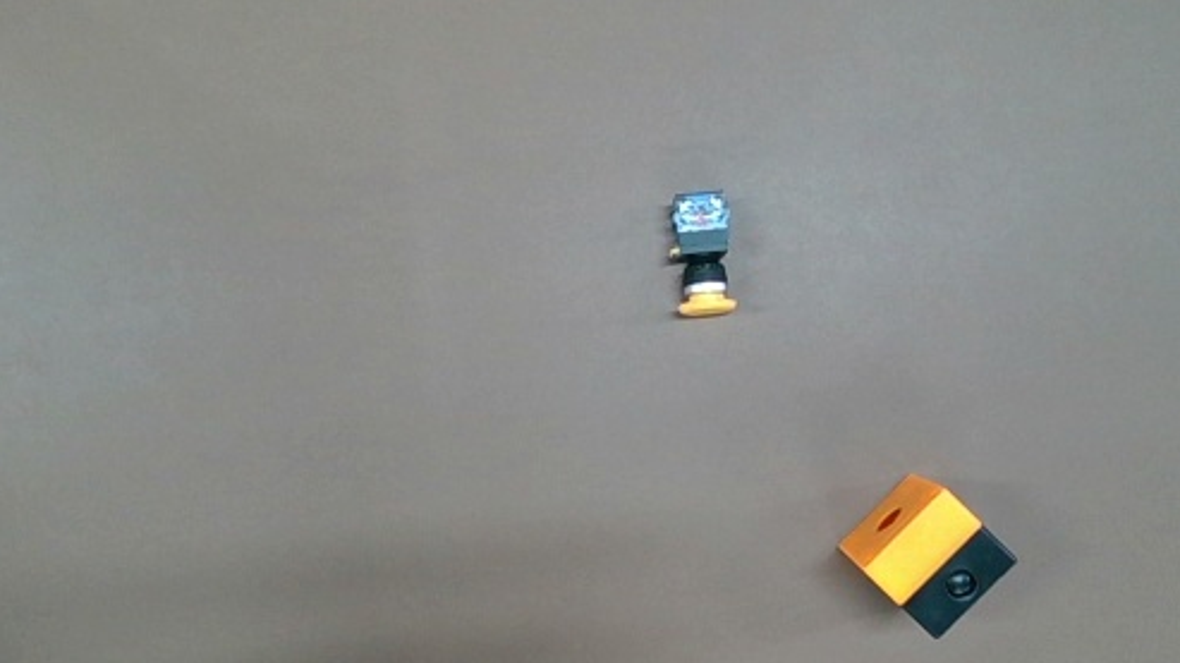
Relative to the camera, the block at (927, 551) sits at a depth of 56.6 cm.
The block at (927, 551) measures 8.8 cm across.
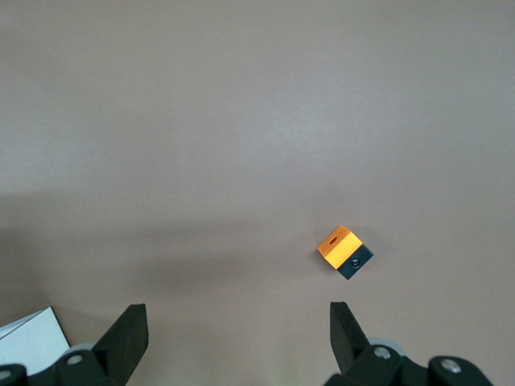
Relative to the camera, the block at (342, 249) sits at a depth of 58.8 cm.
